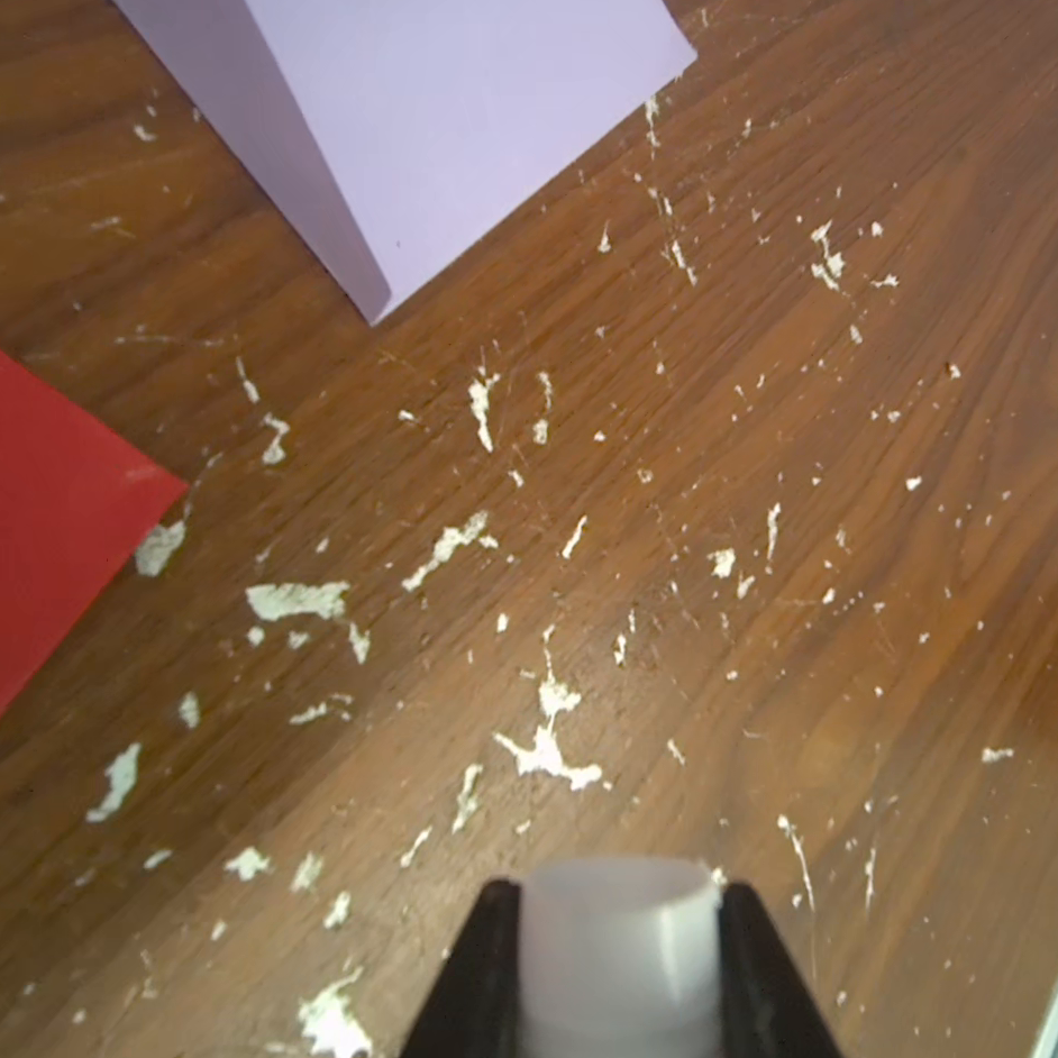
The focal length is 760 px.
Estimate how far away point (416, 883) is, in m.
0.141
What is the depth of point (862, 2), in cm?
23.7
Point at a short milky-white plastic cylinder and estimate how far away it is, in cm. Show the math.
Location: (619, 922)
Edge pixels: (519, 970), (719, 970)
Span in the image = 719 − 519 = 200 px
Actual span ≈ 1.9 cm
Depth = focal length × actual span / span in the image = 760 × 1.9 / 200 = 7.2 cm
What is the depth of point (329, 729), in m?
0.135
